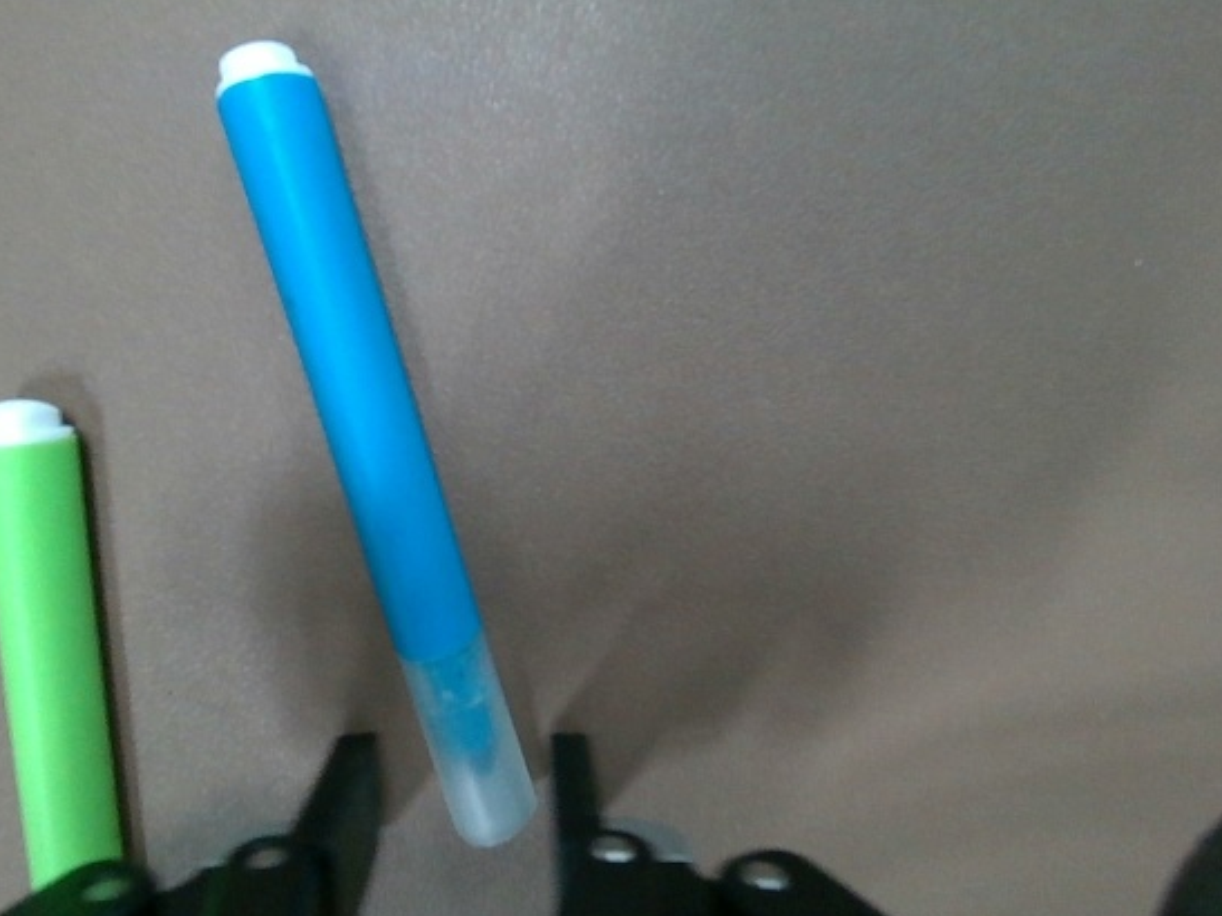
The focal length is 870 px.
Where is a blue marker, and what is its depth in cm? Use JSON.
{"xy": [269, 94], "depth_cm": 12.3}
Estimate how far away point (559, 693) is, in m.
0.153
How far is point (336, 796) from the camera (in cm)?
13.8
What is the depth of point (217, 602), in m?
0.150
